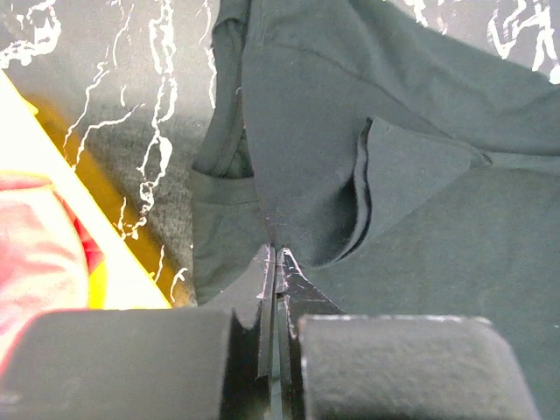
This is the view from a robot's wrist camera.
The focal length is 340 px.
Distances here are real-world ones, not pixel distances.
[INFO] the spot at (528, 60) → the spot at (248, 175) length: 34cm
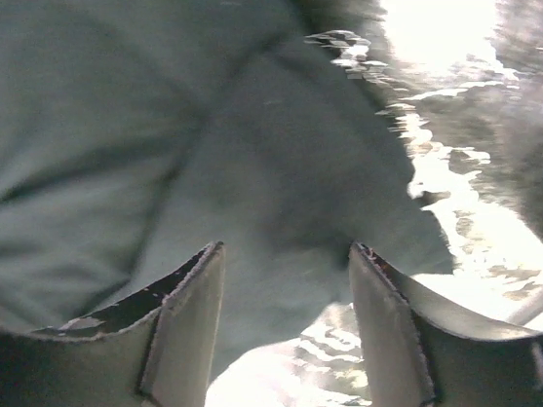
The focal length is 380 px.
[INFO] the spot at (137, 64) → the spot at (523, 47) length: 15cm
